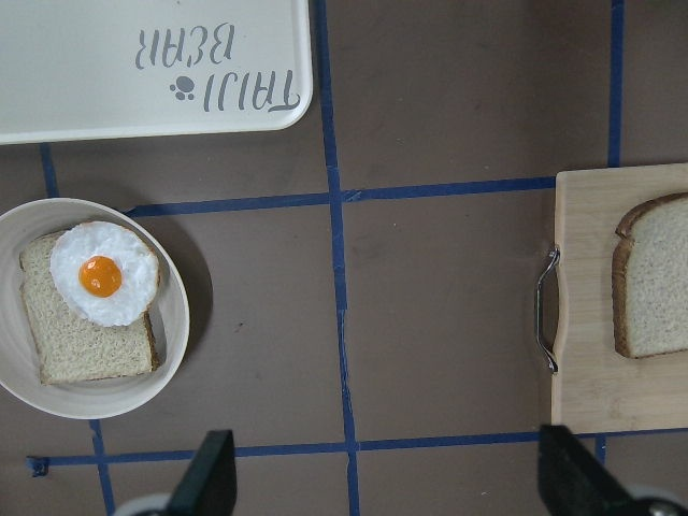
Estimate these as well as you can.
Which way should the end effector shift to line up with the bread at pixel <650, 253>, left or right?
right
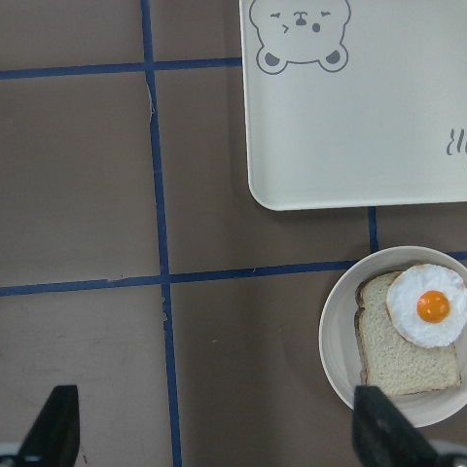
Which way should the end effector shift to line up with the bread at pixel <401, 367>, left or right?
right
